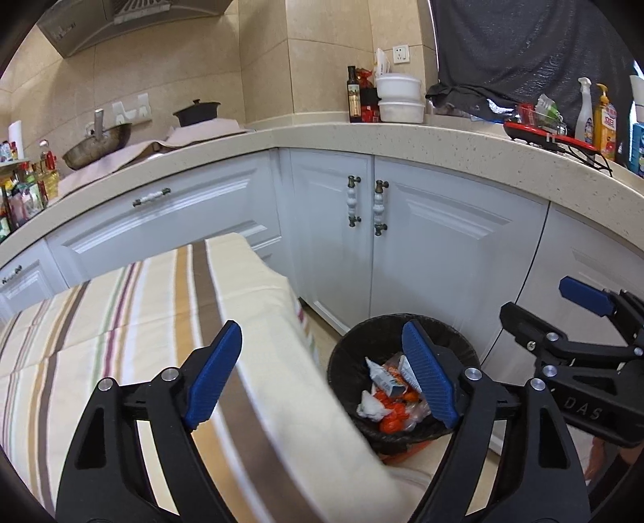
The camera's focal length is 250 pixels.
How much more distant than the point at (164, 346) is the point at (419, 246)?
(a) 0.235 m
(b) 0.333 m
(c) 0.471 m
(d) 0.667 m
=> (a)
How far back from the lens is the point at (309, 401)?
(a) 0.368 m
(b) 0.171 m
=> (b)
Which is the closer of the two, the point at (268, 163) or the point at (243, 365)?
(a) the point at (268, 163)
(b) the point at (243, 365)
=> (b)
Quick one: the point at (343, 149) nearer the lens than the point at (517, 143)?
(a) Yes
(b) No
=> (b)
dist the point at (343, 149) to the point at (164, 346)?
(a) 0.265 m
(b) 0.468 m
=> (b)
